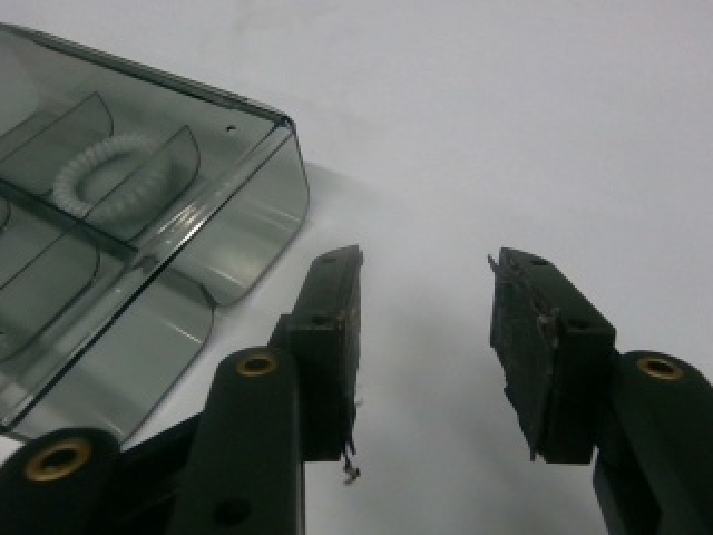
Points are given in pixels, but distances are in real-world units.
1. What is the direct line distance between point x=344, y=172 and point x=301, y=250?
About 4.6 centimeters, straight-line.
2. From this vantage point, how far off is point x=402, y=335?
Roughly 17.1 centimeters.
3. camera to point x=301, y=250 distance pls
Looks like 19.7 centimeters.
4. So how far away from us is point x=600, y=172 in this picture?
It's 20.5 centimeters away.
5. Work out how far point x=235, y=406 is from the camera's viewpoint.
That's 6.5 centimeters.
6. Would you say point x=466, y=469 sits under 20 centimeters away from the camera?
Yes
